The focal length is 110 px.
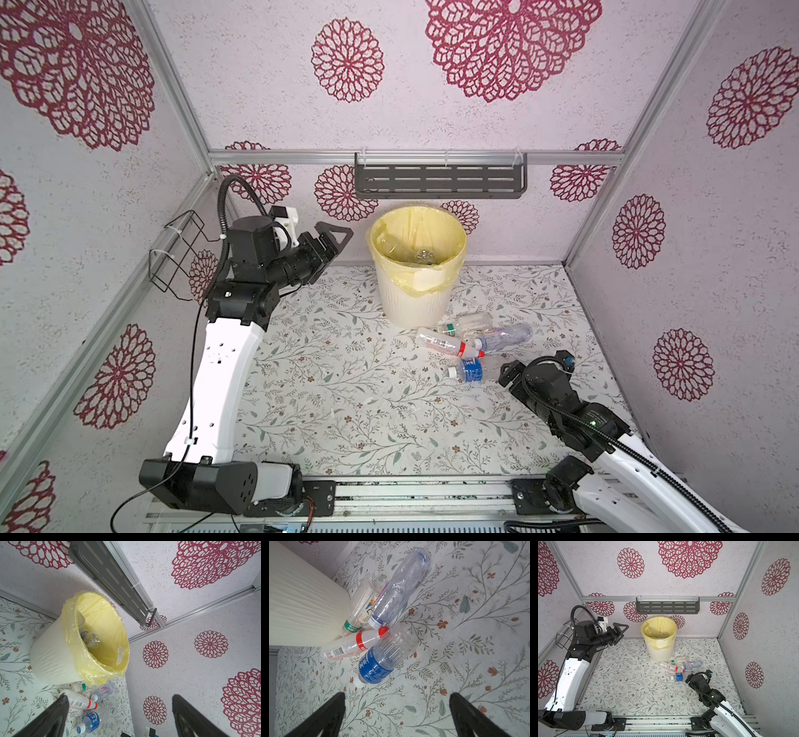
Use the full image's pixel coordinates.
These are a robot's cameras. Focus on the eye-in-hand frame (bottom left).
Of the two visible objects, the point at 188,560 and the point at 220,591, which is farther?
the point at 220,591

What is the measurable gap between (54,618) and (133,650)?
667 mm

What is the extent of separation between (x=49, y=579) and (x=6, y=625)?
0.215m

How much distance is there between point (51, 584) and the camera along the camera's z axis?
0.420 m

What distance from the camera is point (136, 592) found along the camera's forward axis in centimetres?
51.2

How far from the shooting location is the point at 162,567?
18.22 inches

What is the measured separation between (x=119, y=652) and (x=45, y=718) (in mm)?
395

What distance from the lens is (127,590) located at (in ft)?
1.497

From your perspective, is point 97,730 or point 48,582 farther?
point 97,730

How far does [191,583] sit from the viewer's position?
0.576 metres

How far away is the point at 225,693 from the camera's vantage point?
65.7cm

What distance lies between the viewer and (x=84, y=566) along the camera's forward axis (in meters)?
0.296

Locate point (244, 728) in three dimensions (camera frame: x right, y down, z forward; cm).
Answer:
(56.5, 41.4, 59.9)

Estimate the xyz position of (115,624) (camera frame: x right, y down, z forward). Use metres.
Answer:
(-0.070, -0.061, 0.483)

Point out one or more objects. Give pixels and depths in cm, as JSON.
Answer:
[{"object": "bin", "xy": [54, 653], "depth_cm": 29.6}]

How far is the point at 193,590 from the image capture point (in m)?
0.621

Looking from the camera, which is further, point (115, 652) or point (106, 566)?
point (115, 652)

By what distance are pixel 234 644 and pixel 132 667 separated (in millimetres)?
689
